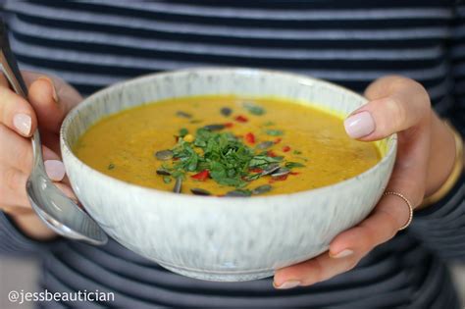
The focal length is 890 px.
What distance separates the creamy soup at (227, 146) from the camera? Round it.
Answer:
approx. 46 cm
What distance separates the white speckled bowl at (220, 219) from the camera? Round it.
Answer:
approx. 38 cm
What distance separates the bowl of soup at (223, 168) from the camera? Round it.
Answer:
approx. 44 cm
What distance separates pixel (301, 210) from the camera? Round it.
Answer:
approx. 38 cm
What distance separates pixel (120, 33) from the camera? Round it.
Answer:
approx. 59 cm
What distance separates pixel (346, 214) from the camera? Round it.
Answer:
approx. 40 cm
